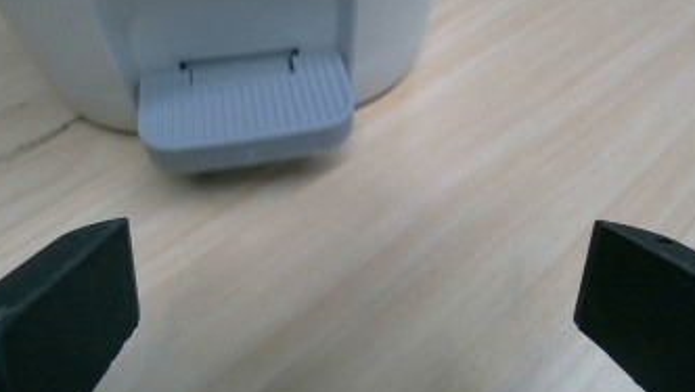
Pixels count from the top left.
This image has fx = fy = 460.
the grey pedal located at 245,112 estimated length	3 inches.
